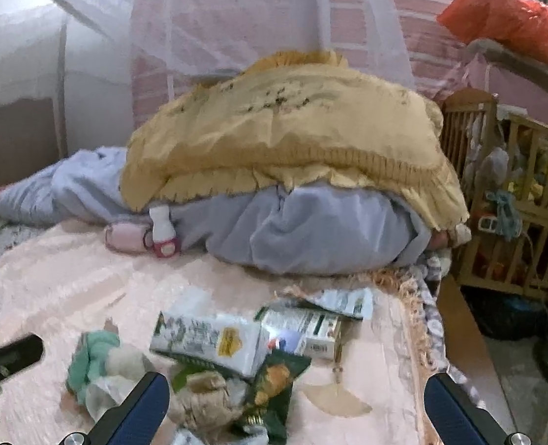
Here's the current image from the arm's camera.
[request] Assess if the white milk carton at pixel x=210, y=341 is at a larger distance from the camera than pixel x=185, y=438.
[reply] yep
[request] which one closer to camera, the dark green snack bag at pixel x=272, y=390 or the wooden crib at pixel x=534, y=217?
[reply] the dark green snack bag
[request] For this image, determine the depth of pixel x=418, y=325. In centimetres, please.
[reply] around 31.9 cm
